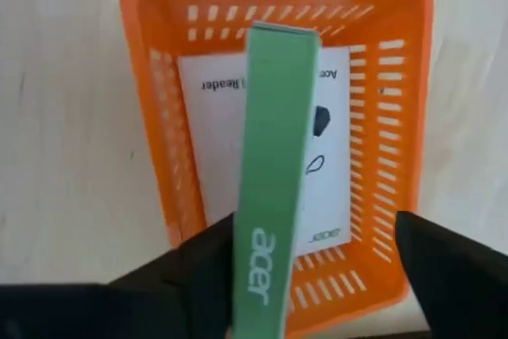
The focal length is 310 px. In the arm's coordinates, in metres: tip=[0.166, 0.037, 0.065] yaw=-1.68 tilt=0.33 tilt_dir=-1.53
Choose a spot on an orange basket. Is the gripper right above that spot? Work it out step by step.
Orange basket: pixel (163, 141)
Spot straight below the gripper: (266, 163)
Gap right in the image ≈ -0.050 m
Gap up in the image ≈ 0.030 m
Image right, in the arm's axes = (cos(yaw), sin(yaw)) = (cos(-1.68), sin(-1.68)) = (-0.109, -0.994)
Image up, in the arm's axes = (-sin(yaw), cos(yaw)) = (0.994, -0.109)
Move = gap right · image right + gap up · image up = -0.050 · (-0.109, -0.994) + 0.030 · (0.994, -0.109) = (0.035, 0.046) m
Target = tip + move = (0.166, 0.037) + (0.035, 0.046) = (0.201, 0.083) m
Distance to move = √(0.035² + 0.046²) = 0.058 m
Lined up (within 0.02 m)? 0.058 ≥ 0.02, so no
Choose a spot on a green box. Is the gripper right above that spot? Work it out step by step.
Green box: pixel (275, 169)
Spot straight below the gripper: (266, 163)
Gap right in the image ≈ -0.024 m, ignoring height (the point only appears right of the landing spot because of the viewpoint)
Gap up in the image ≈ 0.031 m
Image right, in the arm's axes = (cos(yaw), sin(yaw)) = (cos(-1.68), sin(-1.68)) = (-0.109, -0.994)
Image up, in the arm's axes = (-sin(yaw), cos(yaw)) = (0.994, -0.109)
Move = gap right · image right + gap up · image up = -0.024 · (-0.109, -0.994) + 0.031 · (0.994, -0.109) = (0.033, 0.020) m
Target = tip + move = (0.166, 0.037) + (0.033, 0.020) = (0.199, 0.057) m
Distance to move = √(0.033² + 0.020²) = 0.039 m
Lined up (within 0.02 m)? 0.039 ≥ 0.02, so no
